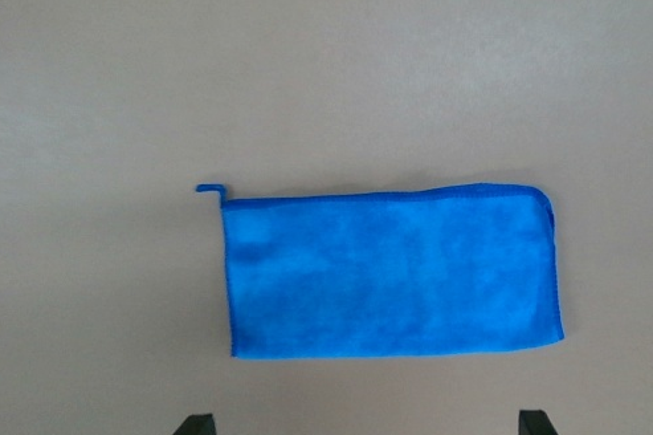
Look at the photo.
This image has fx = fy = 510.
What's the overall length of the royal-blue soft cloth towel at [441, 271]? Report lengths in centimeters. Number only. 29.0
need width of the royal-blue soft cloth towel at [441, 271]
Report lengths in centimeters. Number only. 14.9
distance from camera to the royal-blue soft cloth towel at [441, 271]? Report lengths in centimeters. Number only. 44.9
